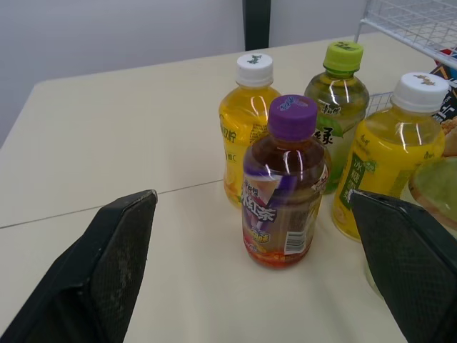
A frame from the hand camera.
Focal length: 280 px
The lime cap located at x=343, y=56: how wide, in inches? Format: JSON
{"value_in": 1.1}
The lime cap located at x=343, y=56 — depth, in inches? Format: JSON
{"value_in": 9.1}
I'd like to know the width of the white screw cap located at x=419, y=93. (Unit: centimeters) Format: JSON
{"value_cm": 3.0}
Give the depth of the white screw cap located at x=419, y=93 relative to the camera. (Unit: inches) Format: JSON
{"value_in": 7.1}
